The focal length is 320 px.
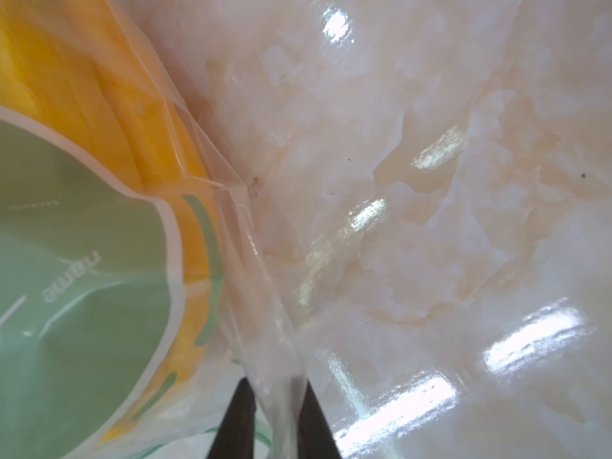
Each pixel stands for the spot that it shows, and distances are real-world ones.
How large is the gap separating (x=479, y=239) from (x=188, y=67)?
15.9 cm

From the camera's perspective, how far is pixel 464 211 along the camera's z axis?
5.51 inches

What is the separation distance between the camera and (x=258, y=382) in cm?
16.2

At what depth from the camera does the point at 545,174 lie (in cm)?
13.3

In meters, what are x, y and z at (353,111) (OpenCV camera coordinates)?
(0.020, -0.050, 0.147)

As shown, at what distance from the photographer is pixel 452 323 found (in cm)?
14.5

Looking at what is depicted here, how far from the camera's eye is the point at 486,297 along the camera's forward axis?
0.464 feet

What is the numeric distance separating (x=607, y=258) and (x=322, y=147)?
0.111 metres

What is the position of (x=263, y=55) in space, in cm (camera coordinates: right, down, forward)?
(-2.1, -8.0, 15.4)

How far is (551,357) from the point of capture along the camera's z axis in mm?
138

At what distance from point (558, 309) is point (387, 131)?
0.090 metres

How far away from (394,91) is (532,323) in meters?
0.101

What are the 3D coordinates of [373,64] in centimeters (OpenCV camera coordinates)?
(2.9, -6.7, 14.3)

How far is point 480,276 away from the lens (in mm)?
141

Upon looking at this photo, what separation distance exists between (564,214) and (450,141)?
0.047 metres

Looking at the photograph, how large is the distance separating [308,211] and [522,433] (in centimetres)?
11.9

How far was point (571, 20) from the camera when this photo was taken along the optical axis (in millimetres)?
126

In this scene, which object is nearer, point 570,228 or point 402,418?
point 570,228

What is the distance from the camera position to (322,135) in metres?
0.151
